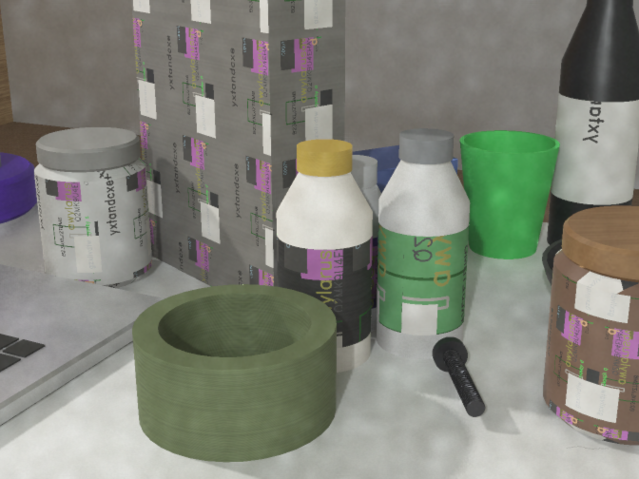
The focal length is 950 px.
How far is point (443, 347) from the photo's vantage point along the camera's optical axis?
0.521 metres

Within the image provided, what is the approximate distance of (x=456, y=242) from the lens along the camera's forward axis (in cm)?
52.5

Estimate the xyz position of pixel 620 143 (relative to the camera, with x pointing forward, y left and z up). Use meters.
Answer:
(0.669, -0.213, 0.068)

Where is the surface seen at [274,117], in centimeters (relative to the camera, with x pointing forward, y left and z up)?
(55.3, 2.6, 7.1)

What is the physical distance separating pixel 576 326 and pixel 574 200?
0.854 feet

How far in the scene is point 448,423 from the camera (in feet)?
1.560

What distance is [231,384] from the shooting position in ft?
1.413

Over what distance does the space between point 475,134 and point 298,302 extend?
0.896ft

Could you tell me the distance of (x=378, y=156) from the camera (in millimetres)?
697

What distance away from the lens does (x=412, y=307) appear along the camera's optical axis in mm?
532

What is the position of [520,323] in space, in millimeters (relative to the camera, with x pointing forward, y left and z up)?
(587, -125, -52)

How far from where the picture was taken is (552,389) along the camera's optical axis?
471 millimetres

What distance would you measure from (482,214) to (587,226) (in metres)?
0.231

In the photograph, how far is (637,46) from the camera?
656 millimetres

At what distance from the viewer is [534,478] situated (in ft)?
1.409
